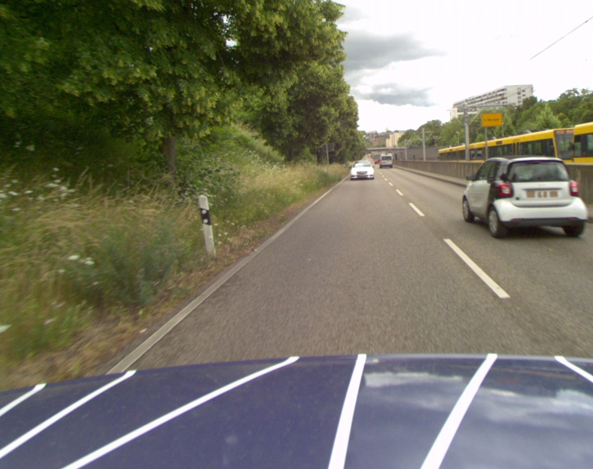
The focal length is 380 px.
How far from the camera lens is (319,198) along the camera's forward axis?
1694cm

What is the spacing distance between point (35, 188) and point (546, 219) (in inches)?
336

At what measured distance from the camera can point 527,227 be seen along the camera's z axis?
535 centimetres

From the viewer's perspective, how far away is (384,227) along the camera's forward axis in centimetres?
930

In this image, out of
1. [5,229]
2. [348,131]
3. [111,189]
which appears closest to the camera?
[5,229]

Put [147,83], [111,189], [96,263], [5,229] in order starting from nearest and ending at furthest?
1. [96,263]
2. [5,229]
3. [147,83]
4. [111,189]

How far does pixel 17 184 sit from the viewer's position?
745 centimetres

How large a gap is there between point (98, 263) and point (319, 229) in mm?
5443

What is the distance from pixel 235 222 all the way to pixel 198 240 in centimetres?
220

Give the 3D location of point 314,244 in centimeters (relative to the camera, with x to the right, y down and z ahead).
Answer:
(42, 18, 799)

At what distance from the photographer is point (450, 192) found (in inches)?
665

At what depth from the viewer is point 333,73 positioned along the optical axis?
19674 mm

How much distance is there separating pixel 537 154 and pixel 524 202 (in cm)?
2205

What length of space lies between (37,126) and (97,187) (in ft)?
12.3

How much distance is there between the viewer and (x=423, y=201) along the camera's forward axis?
45.4 feet

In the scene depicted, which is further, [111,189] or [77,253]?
[111,189]

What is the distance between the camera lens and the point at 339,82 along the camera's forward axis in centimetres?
1991

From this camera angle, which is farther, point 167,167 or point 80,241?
point 167,167

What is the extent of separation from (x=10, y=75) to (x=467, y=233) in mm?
8119

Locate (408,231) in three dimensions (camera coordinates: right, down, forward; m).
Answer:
(2.58, -0.05, 8.54)

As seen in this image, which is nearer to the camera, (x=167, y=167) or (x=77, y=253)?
(x=77, y=253)

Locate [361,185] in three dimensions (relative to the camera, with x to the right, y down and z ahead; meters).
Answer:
(4.16, -3.03, 23.70)

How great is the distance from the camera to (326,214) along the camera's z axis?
39.0ft
